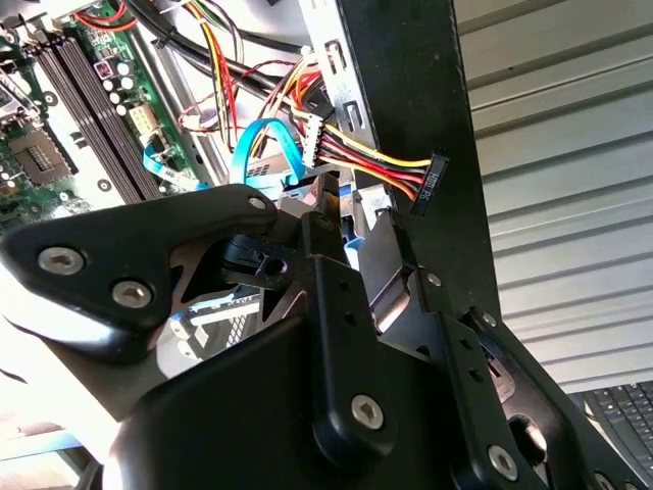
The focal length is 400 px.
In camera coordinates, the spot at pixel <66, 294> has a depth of 6.4 cm.
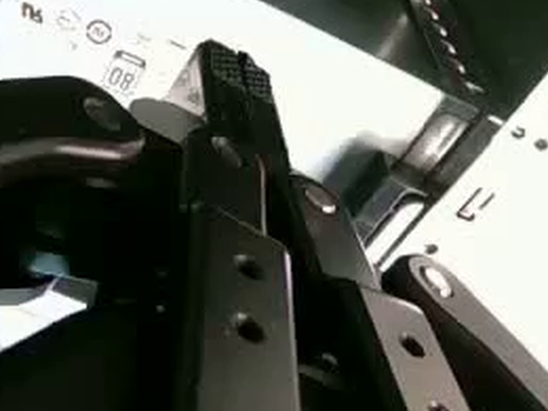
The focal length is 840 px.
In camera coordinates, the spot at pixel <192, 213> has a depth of 9.7 cm.
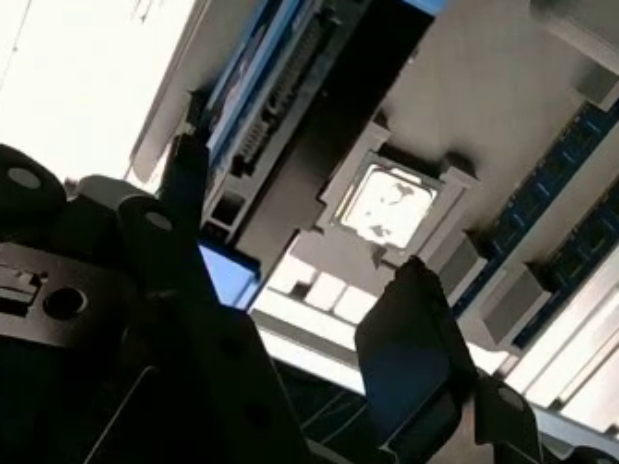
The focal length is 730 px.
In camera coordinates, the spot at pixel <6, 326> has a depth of 9.7 cm.
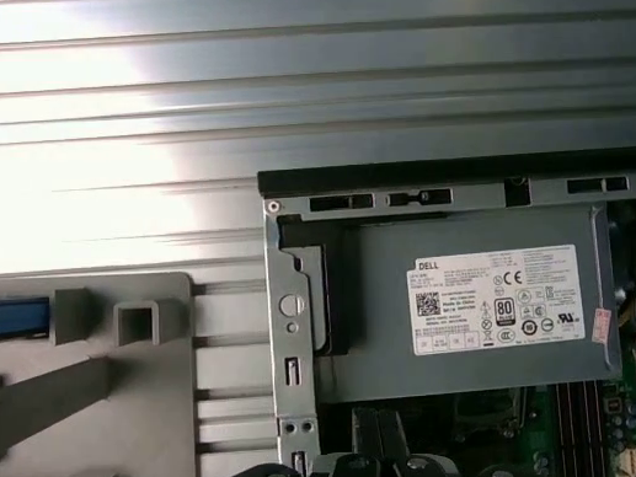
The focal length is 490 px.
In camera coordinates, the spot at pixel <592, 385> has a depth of 33.6 cm.
